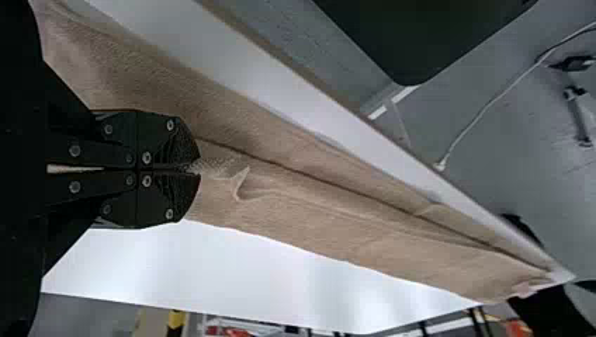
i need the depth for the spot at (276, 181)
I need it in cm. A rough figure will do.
29
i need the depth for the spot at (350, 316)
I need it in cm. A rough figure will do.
78
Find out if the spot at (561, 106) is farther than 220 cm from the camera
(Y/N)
N
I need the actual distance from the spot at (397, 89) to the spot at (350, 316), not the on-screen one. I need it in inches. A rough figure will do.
35
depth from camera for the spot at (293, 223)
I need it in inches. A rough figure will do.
15
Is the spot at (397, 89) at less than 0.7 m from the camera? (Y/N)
N
